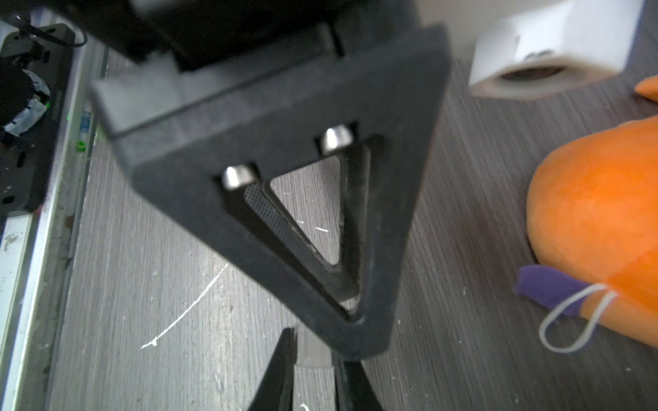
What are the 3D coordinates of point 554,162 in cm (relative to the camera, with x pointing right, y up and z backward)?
(14.3, 2.5, -13.8)

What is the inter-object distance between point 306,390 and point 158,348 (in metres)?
0.107

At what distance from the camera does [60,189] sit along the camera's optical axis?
20.5 centimetres

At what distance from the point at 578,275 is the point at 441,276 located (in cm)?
6.5

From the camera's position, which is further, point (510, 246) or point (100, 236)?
point (100, 236)

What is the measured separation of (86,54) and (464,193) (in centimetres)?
39.7

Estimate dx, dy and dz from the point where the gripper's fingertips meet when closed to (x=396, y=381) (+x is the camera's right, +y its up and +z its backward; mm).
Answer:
(49, -51, -49)

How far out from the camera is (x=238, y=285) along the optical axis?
0.557 ft

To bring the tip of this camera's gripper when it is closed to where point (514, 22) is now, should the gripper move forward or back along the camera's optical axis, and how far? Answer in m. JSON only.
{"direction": "back", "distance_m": 0.033}

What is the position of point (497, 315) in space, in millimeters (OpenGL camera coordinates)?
(118, -66, -151)

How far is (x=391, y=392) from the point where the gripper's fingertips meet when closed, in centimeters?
8.7

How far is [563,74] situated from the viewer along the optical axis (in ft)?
0.220

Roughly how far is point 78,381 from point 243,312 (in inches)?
4.83

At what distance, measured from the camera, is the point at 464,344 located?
0.147 metres

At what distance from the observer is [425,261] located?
16.3cm

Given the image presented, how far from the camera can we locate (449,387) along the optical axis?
0.142 meters

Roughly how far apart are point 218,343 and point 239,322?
1.9 cm

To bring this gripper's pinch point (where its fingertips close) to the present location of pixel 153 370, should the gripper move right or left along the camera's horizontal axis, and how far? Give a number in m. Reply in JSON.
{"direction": "left", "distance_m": 0.113}

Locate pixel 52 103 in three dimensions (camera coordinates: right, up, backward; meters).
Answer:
(-0.260, 0.095, -0.225)

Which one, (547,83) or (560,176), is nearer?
(547,83)

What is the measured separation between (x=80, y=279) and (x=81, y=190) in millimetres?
76

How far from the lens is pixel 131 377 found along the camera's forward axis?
0.519 feet

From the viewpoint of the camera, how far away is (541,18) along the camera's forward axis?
0.193 feet

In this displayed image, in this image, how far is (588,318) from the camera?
116mm

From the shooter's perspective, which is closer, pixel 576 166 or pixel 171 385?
pixel 576 166

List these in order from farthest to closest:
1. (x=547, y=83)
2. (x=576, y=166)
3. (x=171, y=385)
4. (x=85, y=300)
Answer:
(x=85, y=300), (x=171, y=385), (x=576, y=166), (x=547, y=83)

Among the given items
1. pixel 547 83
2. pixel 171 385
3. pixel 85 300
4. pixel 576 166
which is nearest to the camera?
pixel 547 83
